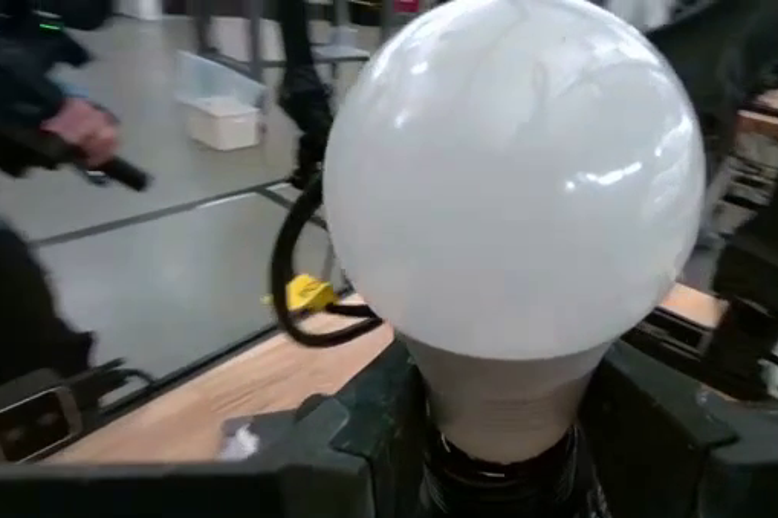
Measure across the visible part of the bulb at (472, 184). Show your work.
Actual span ≈ 5.1 cm
Edges: (347, 94), (647, 311)
Apparent span = √((647 - 347)² + (311 - 94)²) = 370 px
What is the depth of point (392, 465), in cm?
6.7
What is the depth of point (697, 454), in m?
0.061
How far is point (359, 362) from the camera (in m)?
0.438
